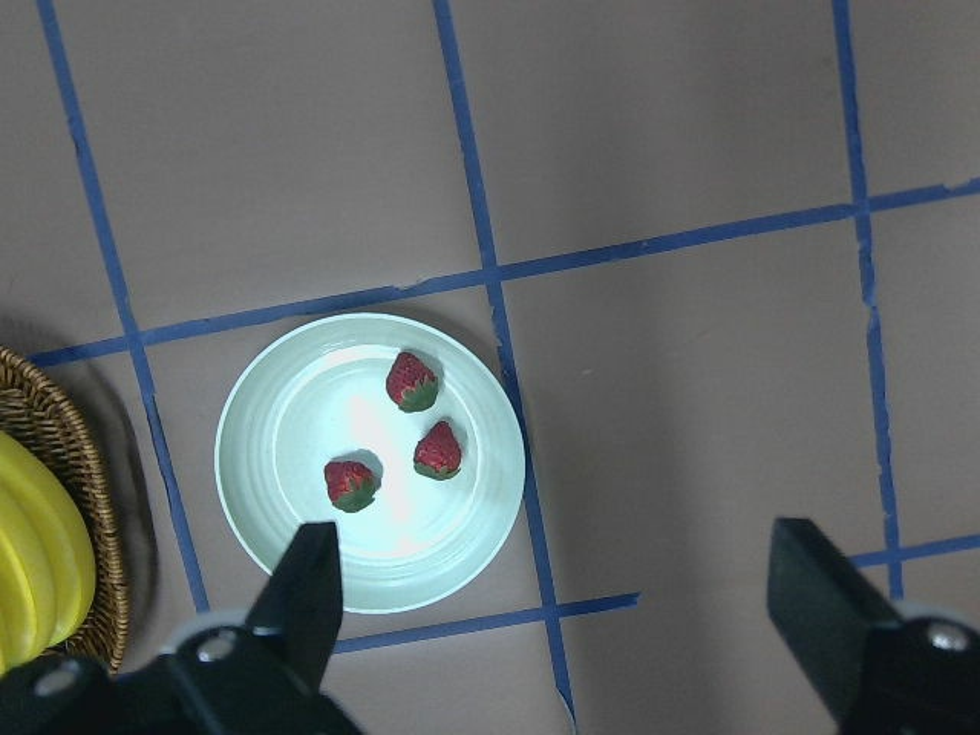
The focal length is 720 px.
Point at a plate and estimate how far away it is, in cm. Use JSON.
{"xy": [311, 405], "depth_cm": 46.8}
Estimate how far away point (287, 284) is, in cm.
46.2
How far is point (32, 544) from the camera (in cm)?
42.0
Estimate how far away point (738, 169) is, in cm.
44.9
